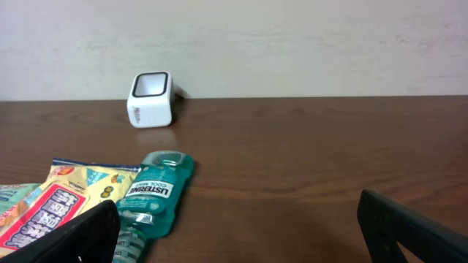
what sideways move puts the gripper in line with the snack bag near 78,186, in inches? Left 7.8 inches.
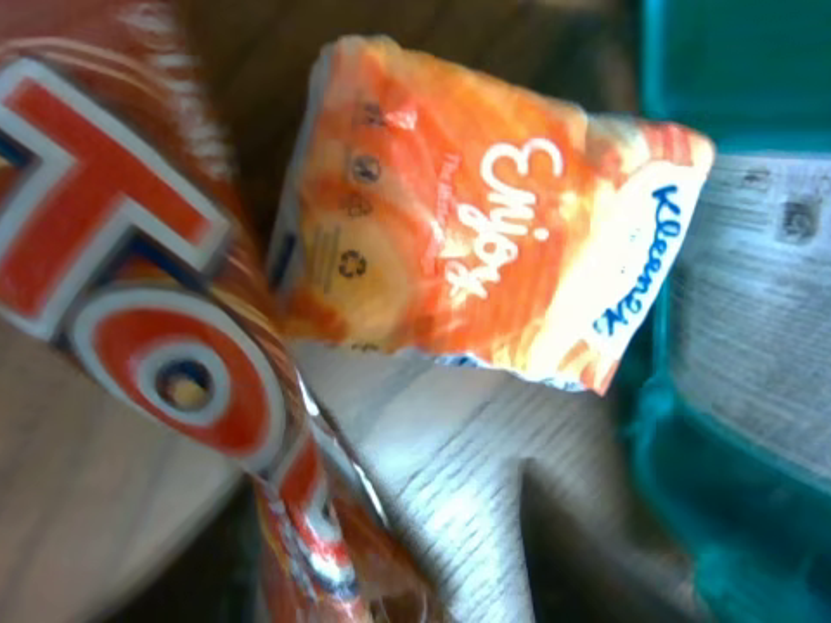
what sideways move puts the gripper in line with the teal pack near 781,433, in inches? Right 3.0 inches.
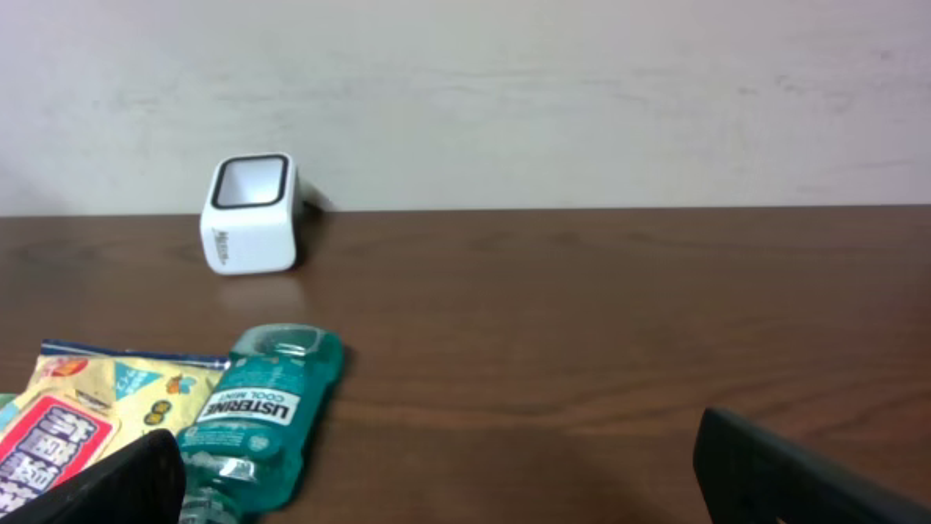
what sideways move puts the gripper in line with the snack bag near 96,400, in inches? Left 7.8 inches.
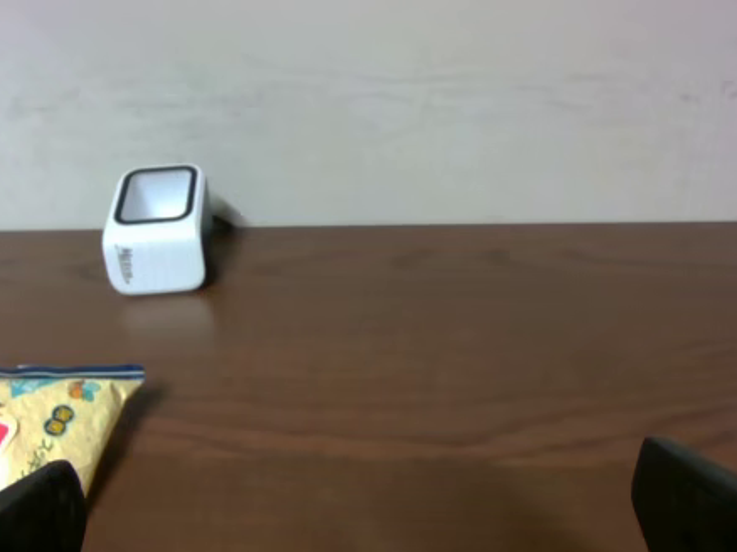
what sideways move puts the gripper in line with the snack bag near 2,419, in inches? Left 7.7 inches.
